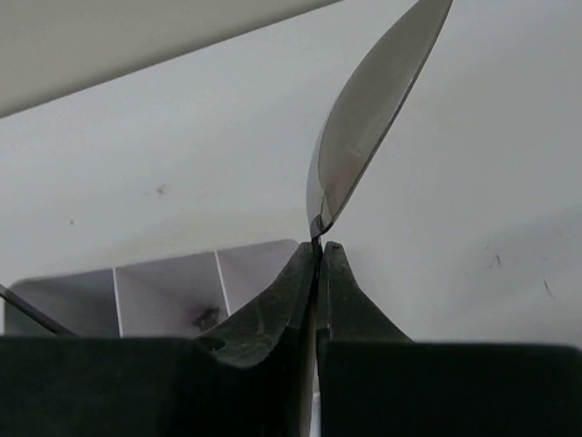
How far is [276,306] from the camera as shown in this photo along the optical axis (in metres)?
0.10

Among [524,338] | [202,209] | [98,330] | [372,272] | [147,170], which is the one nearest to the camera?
[98,330]

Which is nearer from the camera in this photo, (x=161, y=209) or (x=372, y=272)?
(x=372, y=272)

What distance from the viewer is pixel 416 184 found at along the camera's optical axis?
0.37 m

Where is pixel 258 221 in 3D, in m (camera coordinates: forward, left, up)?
(0.393, 0.025, -0.002)

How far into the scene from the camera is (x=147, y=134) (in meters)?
0.46

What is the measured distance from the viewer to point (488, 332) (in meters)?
0.32

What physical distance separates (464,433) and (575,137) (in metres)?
0.40

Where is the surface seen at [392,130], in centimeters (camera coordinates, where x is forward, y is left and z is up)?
(39.8, -8.5, 7.3)

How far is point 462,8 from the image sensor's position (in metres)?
0.43

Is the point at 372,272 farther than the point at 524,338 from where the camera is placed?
Yes

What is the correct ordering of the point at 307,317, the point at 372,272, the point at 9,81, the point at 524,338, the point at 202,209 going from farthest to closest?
the point at 9,81 → the point at 202,209 → the point at 372,272 → the point at 524,338 → the point at 307,317

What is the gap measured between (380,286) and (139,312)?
0.543 feet

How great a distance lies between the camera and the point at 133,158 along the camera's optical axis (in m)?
0.45

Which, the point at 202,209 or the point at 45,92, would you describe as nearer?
the point at 202,209

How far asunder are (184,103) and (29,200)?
0.528 ft

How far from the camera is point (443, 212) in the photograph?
1.180 feet

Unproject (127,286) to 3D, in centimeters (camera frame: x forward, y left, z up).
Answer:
(26.8, 8.6, -3.5)

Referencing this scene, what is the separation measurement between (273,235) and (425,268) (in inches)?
4.67

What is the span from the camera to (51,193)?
45.2 centimetres

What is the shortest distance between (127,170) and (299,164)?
0.511 feet

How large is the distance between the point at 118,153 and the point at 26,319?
22.7 centimetres

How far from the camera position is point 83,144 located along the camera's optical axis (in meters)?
0.47
